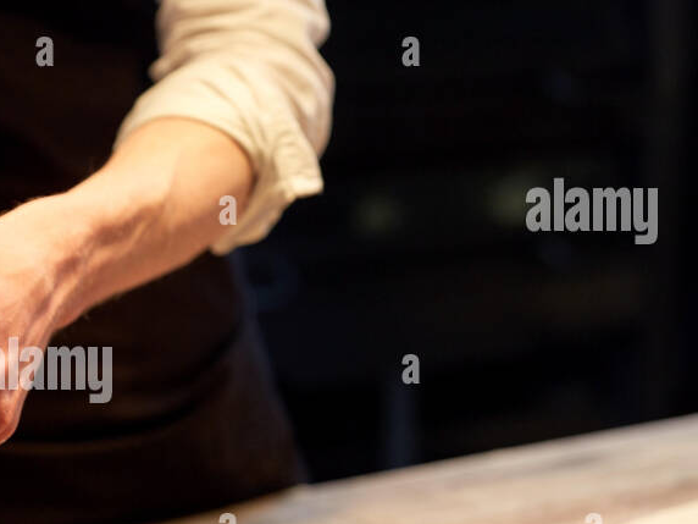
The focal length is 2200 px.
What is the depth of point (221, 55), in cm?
126.8
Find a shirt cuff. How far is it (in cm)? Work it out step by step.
Pixel: (250, 131)
Opposite edges: (173, 70), (315, 194)
Apparent size = √((315 - 173)² + (194 - 70)²) = 189 px
Real size ≈ 10.8 cm
Depth = focal length · real size / apparent size = 2200 · 10.8 / 189 = 125.7 cm
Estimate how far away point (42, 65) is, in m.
1.45
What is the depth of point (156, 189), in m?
1.20
